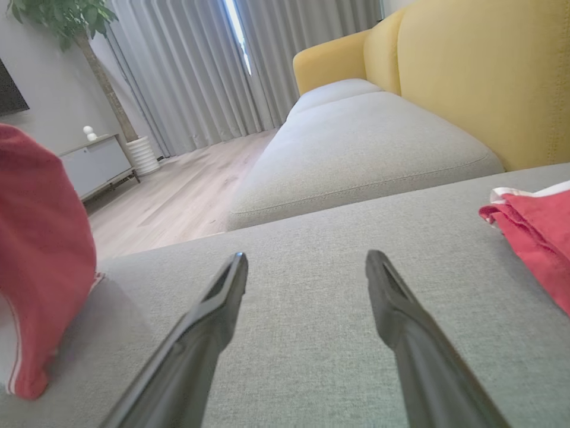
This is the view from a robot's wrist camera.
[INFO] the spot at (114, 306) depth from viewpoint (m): 0.321
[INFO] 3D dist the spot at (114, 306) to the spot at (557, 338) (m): 0.383
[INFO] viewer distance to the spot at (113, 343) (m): 0.260
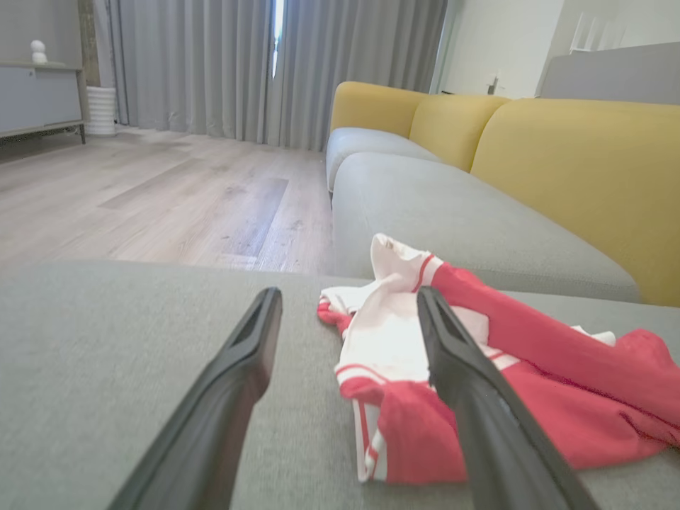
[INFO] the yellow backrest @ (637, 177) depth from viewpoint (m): 0.754
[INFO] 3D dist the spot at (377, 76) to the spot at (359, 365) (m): 3.593
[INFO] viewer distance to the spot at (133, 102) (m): 3.289
